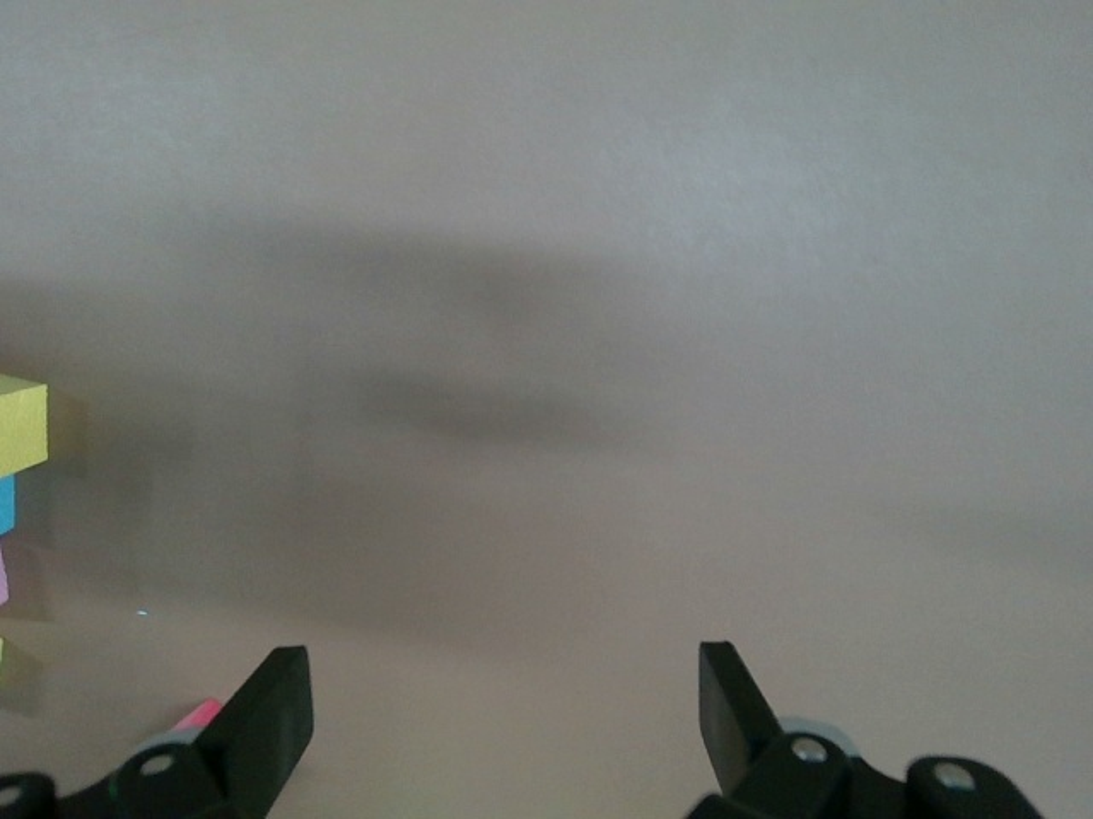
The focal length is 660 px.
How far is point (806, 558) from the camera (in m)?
0.446
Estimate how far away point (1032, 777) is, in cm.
47.4
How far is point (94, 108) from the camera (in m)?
0.415
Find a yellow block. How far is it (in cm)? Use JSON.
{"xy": [24, 447], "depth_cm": 46.5}
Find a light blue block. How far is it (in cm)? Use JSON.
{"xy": [5, 482], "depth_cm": 48.2}
